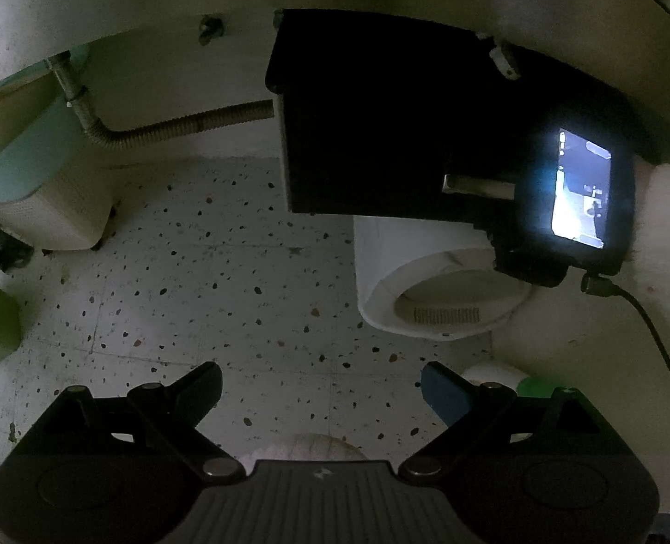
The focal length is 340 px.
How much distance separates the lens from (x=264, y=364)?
2.297 feet

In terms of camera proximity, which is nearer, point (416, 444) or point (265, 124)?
point (416, 444)

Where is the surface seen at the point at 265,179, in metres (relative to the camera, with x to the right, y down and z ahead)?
(-0.184, -0.248, 0.885)

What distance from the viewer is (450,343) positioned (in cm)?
73.6

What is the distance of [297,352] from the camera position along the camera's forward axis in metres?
0.716

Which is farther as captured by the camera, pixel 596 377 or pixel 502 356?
pixel 502 356

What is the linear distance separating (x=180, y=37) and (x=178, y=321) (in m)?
0.620

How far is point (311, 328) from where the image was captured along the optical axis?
29.06 inches

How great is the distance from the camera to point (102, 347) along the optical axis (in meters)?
0.678

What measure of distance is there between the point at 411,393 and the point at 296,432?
25.7cm

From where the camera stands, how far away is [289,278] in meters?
0.779

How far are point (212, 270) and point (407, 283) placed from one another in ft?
1.558

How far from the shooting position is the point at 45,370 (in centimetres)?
63.1

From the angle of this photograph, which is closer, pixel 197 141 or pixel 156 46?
pixel 156 46

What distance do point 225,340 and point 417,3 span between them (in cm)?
71.3

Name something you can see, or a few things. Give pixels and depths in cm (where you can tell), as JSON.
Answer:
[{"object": "silver bar handle", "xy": [478, 185], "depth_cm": 30.8}, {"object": "white bin", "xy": [435, 282]}, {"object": "corrugated pipe", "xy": [176, 125], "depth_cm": 51.2}]

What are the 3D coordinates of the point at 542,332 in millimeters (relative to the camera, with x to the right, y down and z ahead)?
(383, 106, 541)

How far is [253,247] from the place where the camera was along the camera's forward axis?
2.638 ft
